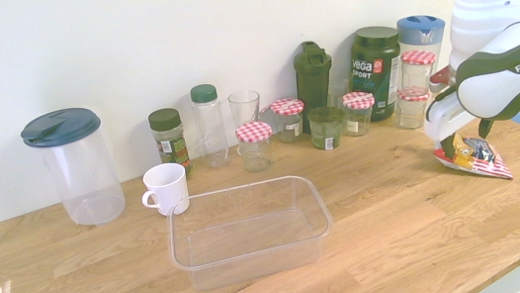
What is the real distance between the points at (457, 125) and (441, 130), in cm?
3.9
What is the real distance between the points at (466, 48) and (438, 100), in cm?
9.2
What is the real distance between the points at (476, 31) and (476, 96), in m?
0.116
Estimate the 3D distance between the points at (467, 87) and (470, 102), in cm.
2.1
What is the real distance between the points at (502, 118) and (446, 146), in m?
0.255
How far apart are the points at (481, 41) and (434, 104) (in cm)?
12.0
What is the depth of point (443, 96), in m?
0.651
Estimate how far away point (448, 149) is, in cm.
76.9
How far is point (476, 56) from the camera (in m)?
0.507
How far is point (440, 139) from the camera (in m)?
0.699
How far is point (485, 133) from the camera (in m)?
0.789
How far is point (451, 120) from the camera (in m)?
0.680
